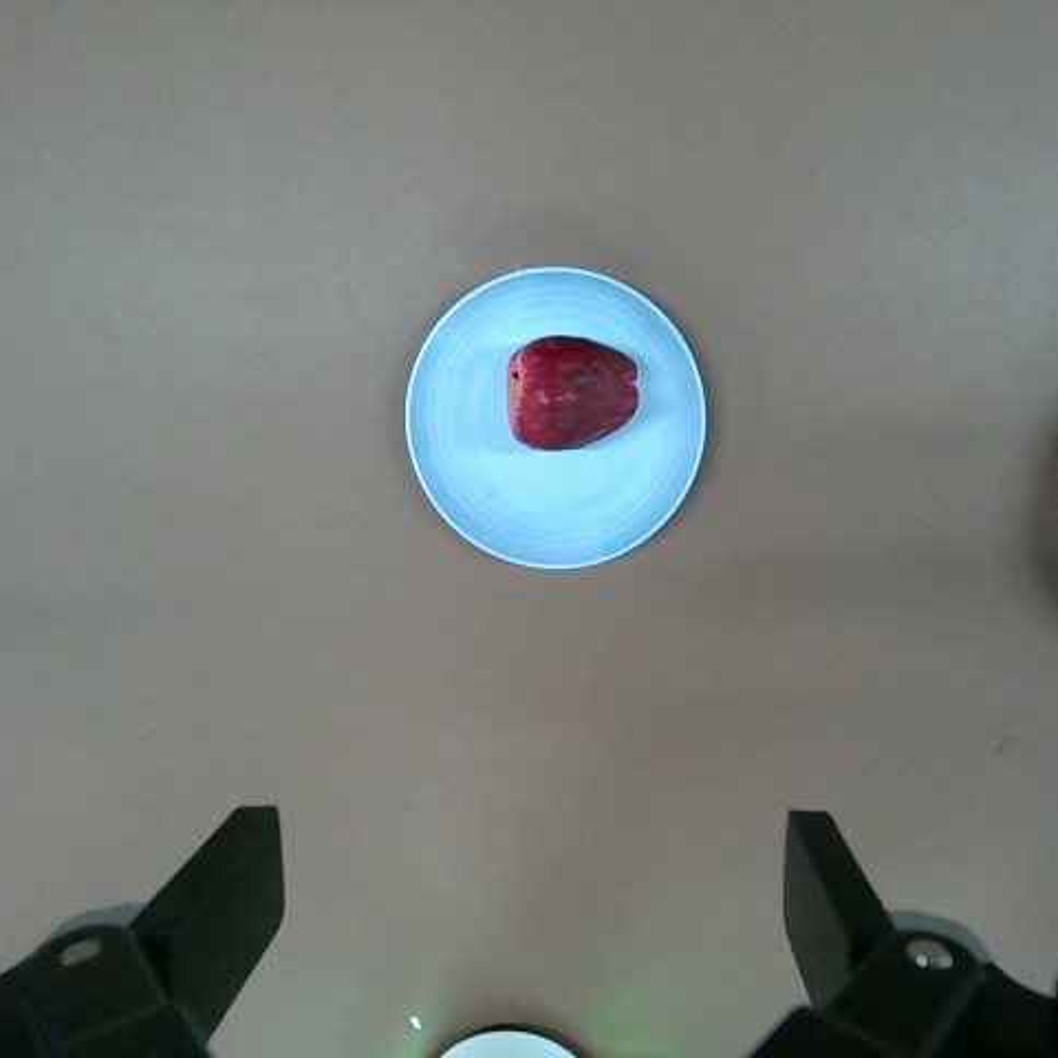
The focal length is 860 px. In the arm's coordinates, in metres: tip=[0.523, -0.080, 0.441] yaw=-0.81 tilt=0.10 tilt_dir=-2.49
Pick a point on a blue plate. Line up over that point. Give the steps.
Blue plate: at (571, 508)
Where the gripper would land: (579, 510)
Gap right in the picture ≈ -0.006 m
Gap up in the picture ≈ 0.001 m
Picture right, in the arm's axes = (cos(yaw), sin(yaw)) = (cos(-0.81), sin(-0.81)) = (0.689, -0.724)
Picture up, in the arm's axes = (-sin(yaw), cos(yaw)) = (0.724, 0.689)
Move = gap right × picture right + gap up × picture up = -0.006 × (0.689, -0.724) + 0.001 × (0.724, 0.689) = (-0.003, 0.005) m
Goal = tip + move = (0.523, -0.080) + (-0.003, 0.005) = (0.520, -0.075) m
Length of the move = √((-0.003)² + 0.005²) = 0.006 m
Already lined up (within 0.02 m)? 0.006 < 0.02, so yes
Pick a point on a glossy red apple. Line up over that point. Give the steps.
Glossy red apple: at (571, 386)
Where the gripper would land: (579, 510)
Gap right in the picture ≈ -0.001 m
Gap up in the picture ≈ 0.086 m
Picture right, in the arm's axes = (cos(yaw), sin(yaw)) = (cos(-0.81), sin(-0.81)) = (0.689, -0.724)
Picture up, in the arm's axes = (-sin(yaw), cos(yaw)) = (0.724, 0.689)
Move = gap right × picture right + gap up × picture up = -0.001 × (0.689, -0.724) + 0.086 × (0.724, 0.689) = (0.062, 0.060) m
Goal = tip + move = (0.523, -0.080) + (0.062, 0.060) = (0.585, -0.020) m
Length of the move = √(0.062² + 0.060²) = 0.086 m
Already lined up (within 0.02 m)? 0.086 ≥ 0.02, so no
